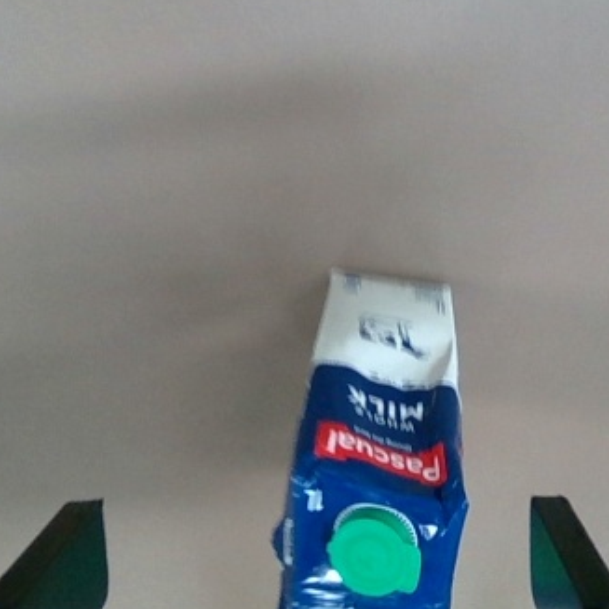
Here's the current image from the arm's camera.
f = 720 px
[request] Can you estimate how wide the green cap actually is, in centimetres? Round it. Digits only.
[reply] 4
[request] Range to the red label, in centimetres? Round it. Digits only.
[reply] 31
